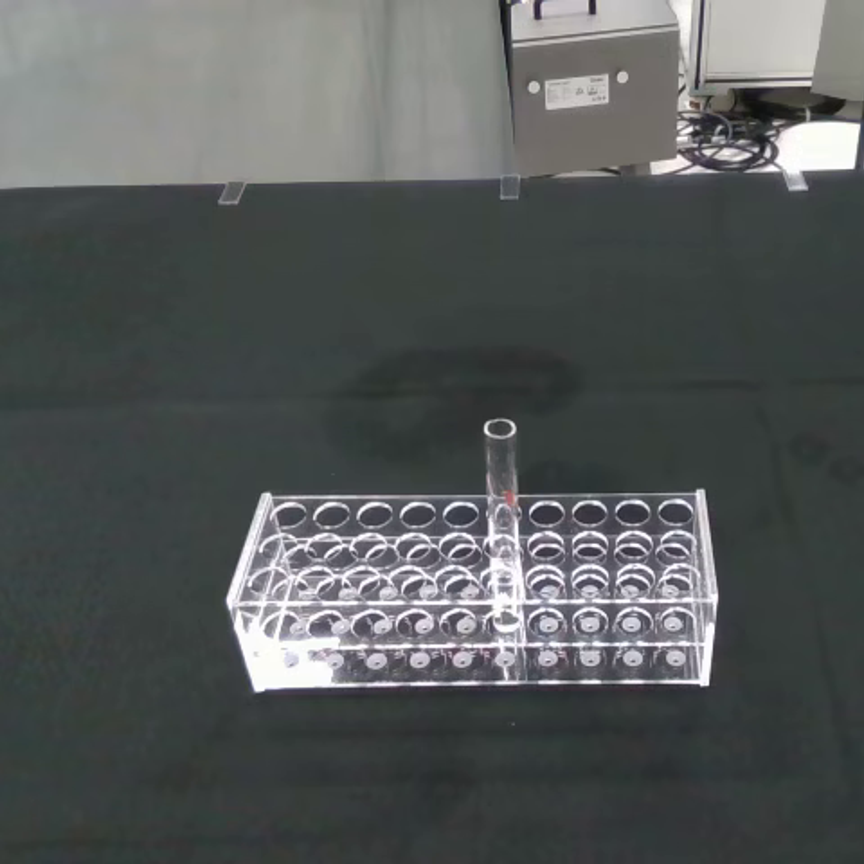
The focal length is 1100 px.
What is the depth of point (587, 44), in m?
1.870
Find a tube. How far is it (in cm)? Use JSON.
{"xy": [503, 522], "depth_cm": 57.0}
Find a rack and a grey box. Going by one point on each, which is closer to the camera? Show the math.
Rack: at (474, 596), depth ≈ 59.8 cm
Grey box: at (591, 81), depth ≈ 191.2 cm
Comparison: 59.8 < 191.2
Closer: rack
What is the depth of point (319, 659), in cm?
60.2
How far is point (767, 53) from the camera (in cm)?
233.5
